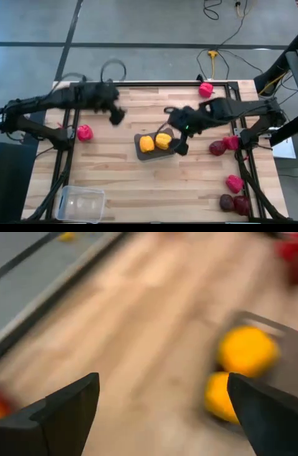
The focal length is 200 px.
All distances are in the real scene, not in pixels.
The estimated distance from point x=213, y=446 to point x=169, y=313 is twenty-six centimetres.
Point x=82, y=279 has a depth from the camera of forty-four centimetres.
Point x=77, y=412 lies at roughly eight centimetres from the camera.
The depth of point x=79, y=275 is forty-three centimetres.
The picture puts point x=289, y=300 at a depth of forty-six centimetres.
